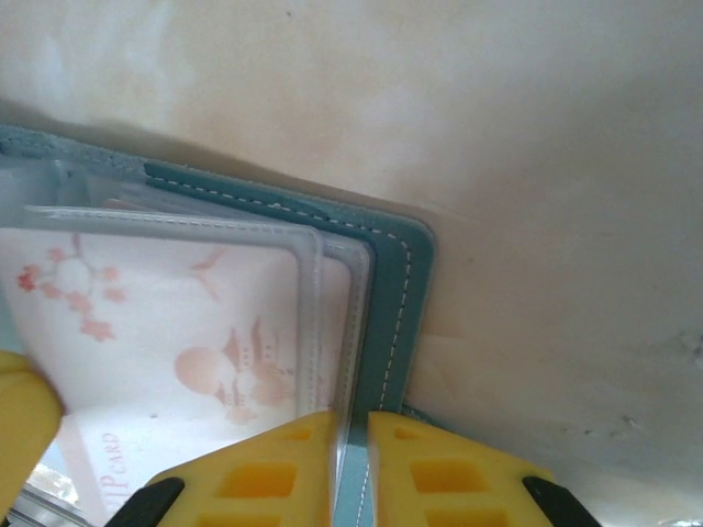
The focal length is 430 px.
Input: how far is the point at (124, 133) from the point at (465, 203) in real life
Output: 2.8 inches
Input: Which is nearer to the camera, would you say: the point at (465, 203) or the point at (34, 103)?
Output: The point at (465, 203)
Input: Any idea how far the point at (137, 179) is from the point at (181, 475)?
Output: 2.2 inches
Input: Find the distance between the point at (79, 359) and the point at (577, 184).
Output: 3.8 inches
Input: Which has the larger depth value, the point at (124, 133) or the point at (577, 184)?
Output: The point at (124, 133)
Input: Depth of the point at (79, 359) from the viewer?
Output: 3.4 inches
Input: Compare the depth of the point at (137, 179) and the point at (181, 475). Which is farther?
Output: The point at (137, 179)
